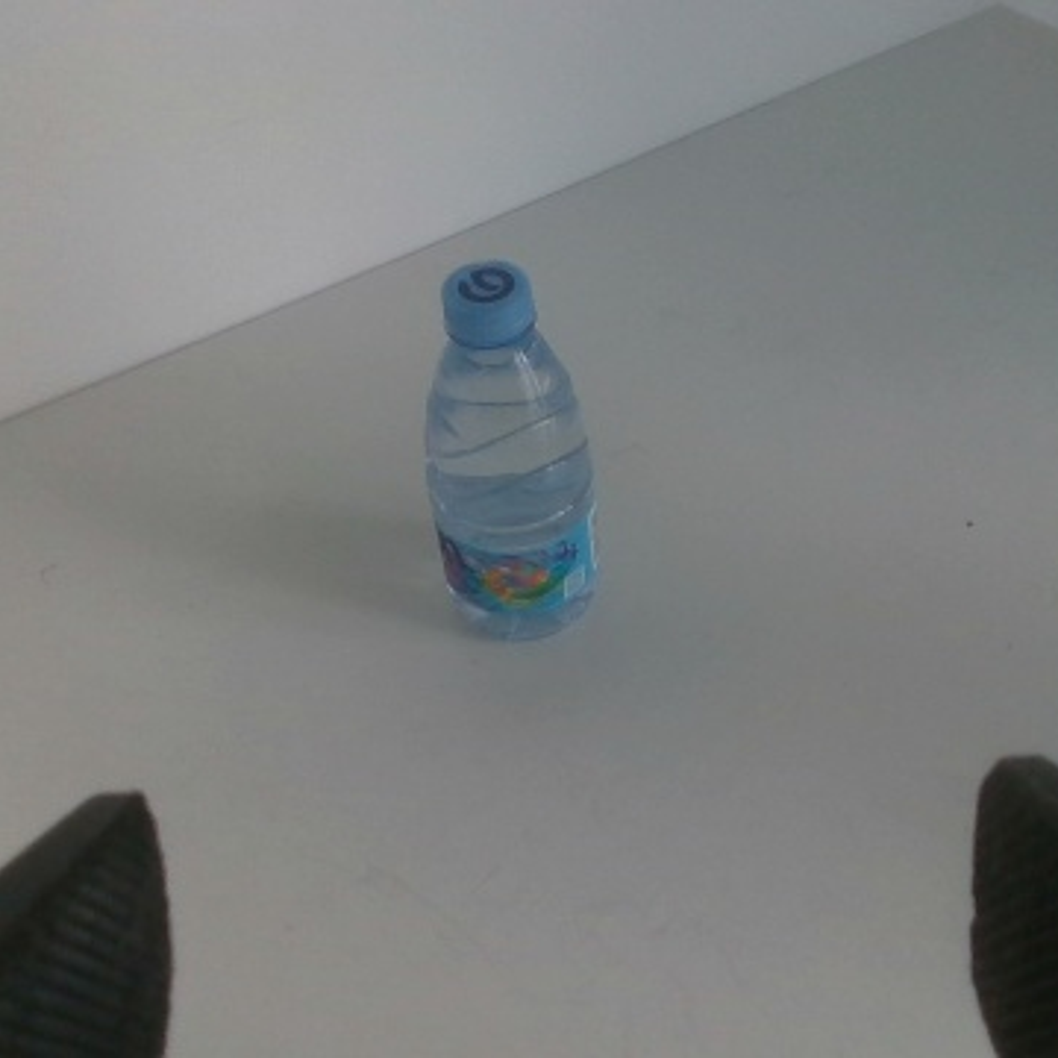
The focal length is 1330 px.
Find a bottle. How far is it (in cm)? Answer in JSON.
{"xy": [509, 445], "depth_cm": 47.6}
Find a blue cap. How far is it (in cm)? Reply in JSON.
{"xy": [489, 304], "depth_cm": 44.1}
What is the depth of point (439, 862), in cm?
48.5
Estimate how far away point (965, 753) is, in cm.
49.9
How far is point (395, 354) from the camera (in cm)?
69.9
